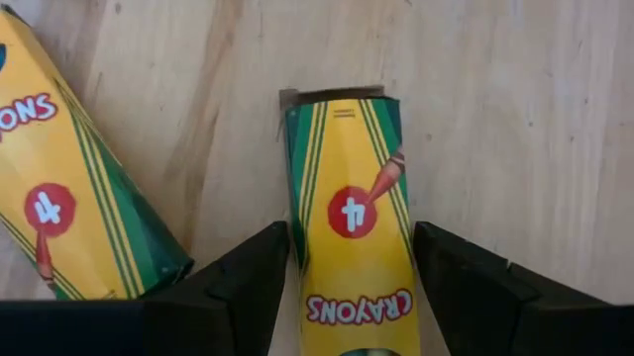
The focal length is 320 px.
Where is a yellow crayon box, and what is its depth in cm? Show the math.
Location: (344, 151)
Opposite edges: (293, 227), (408, 218)
Size in pixels = sqrt((408 - 293)^2 + (227 - 218)^2) = 115 px
Real size ≈ 3.5 cm
Depth = focal length * real size / size in pixels = 320 * 3.5 / 115 = 9.7 cm
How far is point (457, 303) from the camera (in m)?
0.078
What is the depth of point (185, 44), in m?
0.113
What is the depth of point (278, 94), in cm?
11.3
